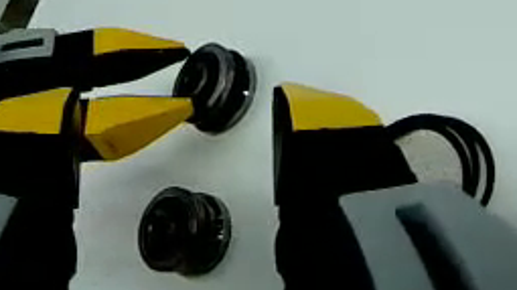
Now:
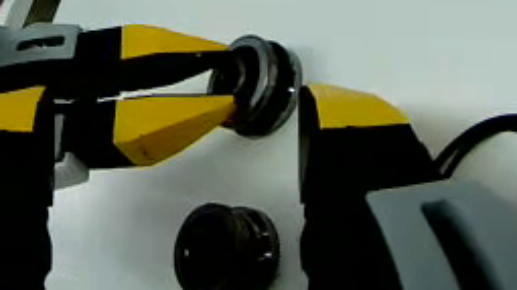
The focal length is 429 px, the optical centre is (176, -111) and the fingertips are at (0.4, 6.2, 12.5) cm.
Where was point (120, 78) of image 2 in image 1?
[92, 75]
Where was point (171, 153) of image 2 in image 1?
[137, 147]
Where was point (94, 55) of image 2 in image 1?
[68, 54]
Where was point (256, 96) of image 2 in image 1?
[214, 97]
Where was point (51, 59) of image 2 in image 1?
[32, 58]
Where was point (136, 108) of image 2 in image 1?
[107, 106]
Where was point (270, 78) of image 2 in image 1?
[227, 81]
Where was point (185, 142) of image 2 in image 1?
[150, 138]
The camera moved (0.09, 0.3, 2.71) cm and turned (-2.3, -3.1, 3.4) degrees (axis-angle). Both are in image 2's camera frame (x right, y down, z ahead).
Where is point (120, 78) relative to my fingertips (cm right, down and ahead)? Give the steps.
Same point in image 1: (92, 75)
Lens distortion: too large to triangulate
Depth ≈ 17.3 cm
Right of the camera ≈ -2.4 cm
Down from the camera ≈ 8.2 cm
From the fingertips = (right, down, depth) − fingertips = (-2.4, 8.2, 17.3) − (0.4, 6.2, 12.5) = (-2.8, 2.0, 4.8) cm
Between the fingers? no
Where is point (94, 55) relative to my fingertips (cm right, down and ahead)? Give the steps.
Same point in image 1: (68, 54)
Lens distortion: too large to triangulate
Depth ≈ 17.9 cm
Right of the camera ≈ -3.7 cm
Down from the camera ≈ 7.4 cm
From the fingertips = (right, down, depth) − fingertips = (-3.7, 7.4, 17.9) − (0.4, 6.2, 12.5) = (-4.1, 1.2, 5.4) cm
Between the fingers? no
